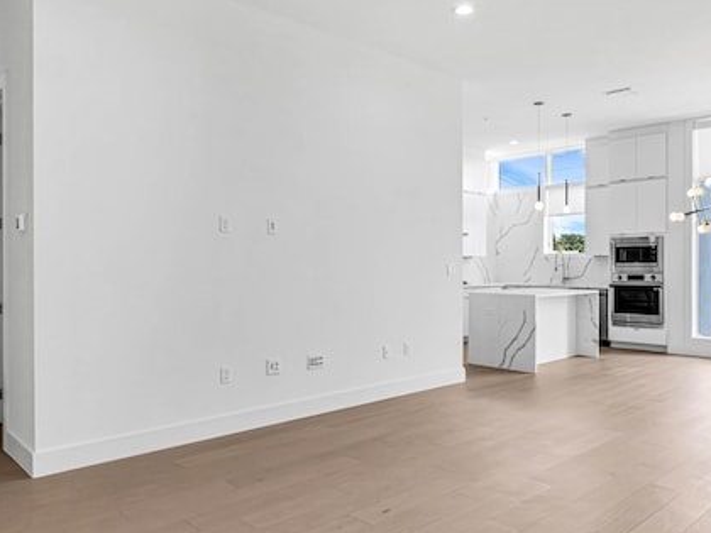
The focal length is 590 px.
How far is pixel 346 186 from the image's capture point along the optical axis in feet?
16.4

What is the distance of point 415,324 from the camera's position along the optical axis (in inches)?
218

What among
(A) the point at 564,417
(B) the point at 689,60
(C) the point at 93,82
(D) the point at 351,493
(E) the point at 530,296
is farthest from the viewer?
(E) the point at 530,296

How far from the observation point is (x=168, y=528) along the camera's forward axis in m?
2.70

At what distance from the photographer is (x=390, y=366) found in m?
5.31

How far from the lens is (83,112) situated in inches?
142

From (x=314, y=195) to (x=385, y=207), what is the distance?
32.0 inches

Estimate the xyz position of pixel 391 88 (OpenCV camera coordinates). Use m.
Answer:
(0.34, -1.62, 5.39)

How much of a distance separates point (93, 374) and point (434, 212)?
134 inches

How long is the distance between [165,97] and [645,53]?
4212 millimetres

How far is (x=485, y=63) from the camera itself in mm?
5558

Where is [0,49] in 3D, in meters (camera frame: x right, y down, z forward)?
(-2.37, -1.45, 4.03)

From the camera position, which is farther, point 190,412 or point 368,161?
point 368,161

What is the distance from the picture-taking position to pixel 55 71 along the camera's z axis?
351 cm

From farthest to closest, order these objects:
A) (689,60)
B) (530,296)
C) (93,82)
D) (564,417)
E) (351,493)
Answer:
(530,296)
(689,60)
(564,417)
(93,82)
(351,493)

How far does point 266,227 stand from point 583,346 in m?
4.99

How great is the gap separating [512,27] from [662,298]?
4974 mm

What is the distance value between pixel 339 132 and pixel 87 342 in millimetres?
2556

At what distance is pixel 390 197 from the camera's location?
5346 mm

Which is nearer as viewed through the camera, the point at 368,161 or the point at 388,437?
the point at 388,437

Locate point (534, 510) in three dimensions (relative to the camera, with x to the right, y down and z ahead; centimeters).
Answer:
(87, 119, 284)

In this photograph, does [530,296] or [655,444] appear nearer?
[655,444]

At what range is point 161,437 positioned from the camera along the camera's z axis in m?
3.85
